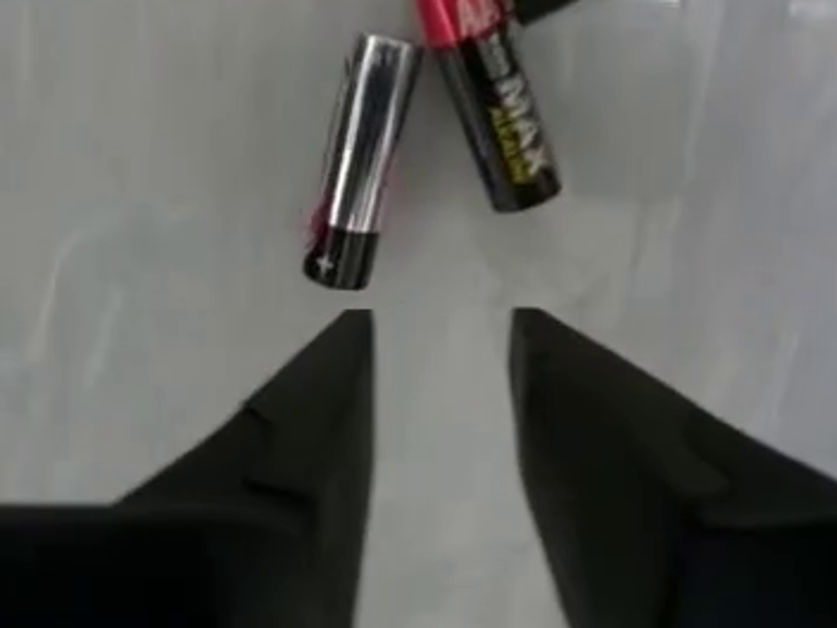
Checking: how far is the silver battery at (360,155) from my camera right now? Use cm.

14

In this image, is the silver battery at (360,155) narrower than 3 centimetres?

Yep

